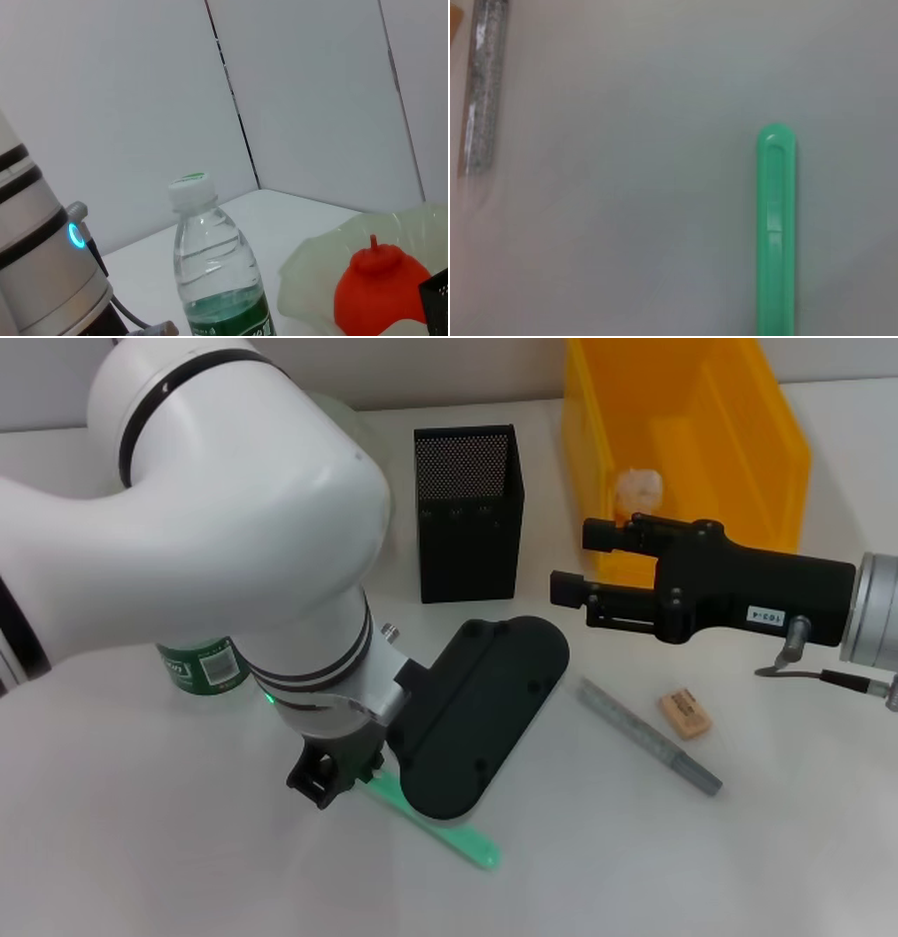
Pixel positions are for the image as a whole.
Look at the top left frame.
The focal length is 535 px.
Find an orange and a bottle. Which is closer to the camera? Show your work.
Orange: pixel (376, 287), depth ≈ 41.8 cm
Bottle: pixel (213, 264), depth ≈ 37.7 cm
Comparison: 37.7 < 41.8
Closer to the camera: bottle
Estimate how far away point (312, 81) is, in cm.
72.4
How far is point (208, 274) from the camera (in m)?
0.38
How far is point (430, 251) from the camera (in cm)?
52.2
